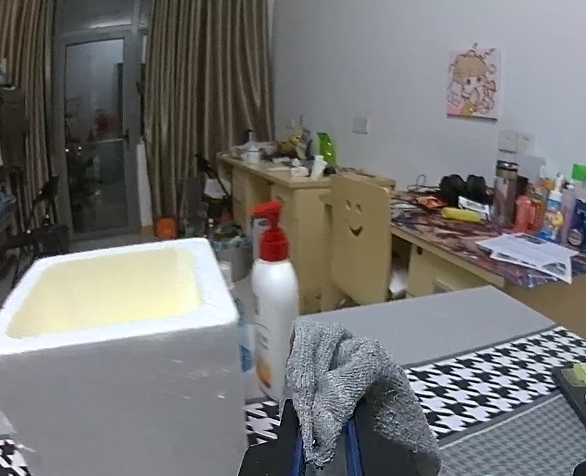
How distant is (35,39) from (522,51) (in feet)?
12.068

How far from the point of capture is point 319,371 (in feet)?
0.360

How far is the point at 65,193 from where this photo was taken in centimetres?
342.2

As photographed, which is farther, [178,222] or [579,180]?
[178,222]

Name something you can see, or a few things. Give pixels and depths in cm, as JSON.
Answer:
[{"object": "worktop", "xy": [453, 322], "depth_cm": 55.8}, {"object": "white foam box", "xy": [111, 368], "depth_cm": 21.0}, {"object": "grey knit cloth", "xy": [354, 381], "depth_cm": 10.6}]

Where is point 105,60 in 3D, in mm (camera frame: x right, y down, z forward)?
(-1766, -1731, 3278)

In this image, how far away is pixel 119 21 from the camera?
3206mm

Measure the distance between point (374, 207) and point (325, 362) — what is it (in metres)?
1.092

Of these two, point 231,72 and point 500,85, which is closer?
point 500,85

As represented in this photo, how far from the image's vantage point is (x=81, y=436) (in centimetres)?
21.3

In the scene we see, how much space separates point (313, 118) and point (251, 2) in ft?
5.234

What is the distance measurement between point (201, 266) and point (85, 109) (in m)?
3.771

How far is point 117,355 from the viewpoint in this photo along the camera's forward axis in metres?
0.209

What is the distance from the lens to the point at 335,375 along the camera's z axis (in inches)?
4.23

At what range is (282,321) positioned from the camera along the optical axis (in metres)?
0.363

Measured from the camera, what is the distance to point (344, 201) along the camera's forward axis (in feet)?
4.421

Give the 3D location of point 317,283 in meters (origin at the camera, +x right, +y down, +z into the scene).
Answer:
(0.121, 0.226, 2.013)

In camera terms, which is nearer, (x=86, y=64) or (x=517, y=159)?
(x=517, y=159)
